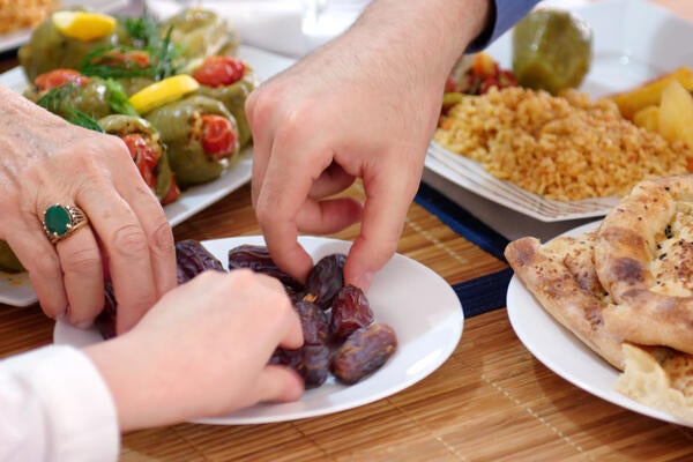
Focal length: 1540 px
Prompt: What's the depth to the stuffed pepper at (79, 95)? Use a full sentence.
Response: The depth of the stuffed pepper at (79, 95) is 102.1 centimetres.

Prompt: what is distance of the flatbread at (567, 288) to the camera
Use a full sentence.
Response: The photo places the flatbread at (567, 288) at a depth of 82.3 centimetres.

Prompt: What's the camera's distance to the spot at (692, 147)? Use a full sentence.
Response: The camera's distance to the spot at (692, 147) comes out to 103.8 centimetres.

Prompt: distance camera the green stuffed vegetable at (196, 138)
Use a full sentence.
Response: The camera is separated from the green stuffed vegetable at (196, 138) by 102.7 centimetres.

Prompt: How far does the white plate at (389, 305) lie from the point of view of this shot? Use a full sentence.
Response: The white plate at (389, 305) appears at a camera distance of 85.6 centimetres.

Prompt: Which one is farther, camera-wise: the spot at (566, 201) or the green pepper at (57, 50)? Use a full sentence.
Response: Comparing how far the spot at (566, 201) and the green pepper at (57, 50) are from the camera, the farther is the green pepper at (57, 50).

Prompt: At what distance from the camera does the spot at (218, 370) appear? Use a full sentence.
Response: From the lens, the spot at (218, 370) is about 73.2 centimetres away.

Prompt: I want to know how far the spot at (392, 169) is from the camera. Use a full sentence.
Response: The spot at (392, 169) appears at a camera distance of 83.8 centimetres.

